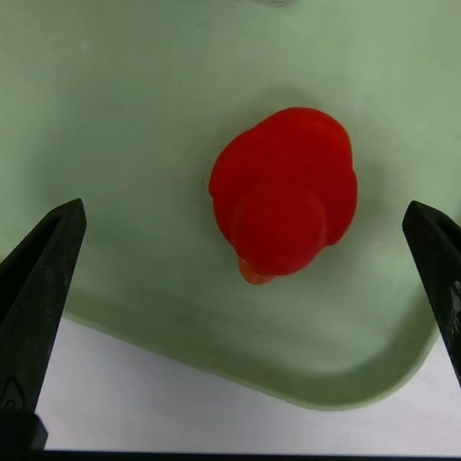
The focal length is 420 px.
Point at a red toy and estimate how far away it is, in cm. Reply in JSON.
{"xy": [286, 186], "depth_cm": 11.3}
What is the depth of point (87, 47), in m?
0.141
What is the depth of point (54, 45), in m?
0.141
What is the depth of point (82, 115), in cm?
14.6
